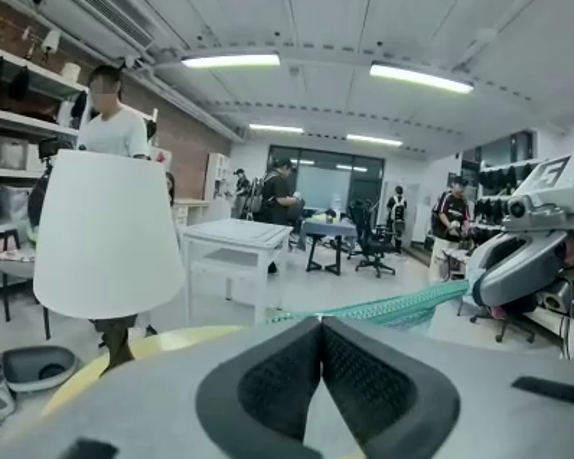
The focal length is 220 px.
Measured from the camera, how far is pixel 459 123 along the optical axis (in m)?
3.11

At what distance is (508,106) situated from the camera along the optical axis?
185.3 cm

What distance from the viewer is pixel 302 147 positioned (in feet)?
15.55

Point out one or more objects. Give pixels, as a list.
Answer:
- pouch [394, 306]

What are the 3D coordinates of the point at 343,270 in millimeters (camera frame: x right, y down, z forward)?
(927, 691, 3493)

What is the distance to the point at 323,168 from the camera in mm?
4696

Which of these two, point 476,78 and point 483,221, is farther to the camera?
point 483,221

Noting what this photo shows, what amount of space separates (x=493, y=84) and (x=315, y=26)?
251.0 centimetres

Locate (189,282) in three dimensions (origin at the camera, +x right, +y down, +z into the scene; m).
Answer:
(-0.641, 0.349, 1.395)

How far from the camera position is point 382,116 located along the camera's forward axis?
3782 mm

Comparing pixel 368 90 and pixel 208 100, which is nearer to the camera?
pixel 368 90

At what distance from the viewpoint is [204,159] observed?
17.031 feet

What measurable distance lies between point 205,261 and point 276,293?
1.20 meters

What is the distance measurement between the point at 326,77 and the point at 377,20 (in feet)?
4.50

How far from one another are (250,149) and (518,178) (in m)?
5.20

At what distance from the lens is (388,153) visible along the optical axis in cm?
440.9

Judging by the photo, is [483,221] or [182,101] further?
[182,101]

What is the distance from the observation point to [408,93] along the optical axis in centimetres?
268.1
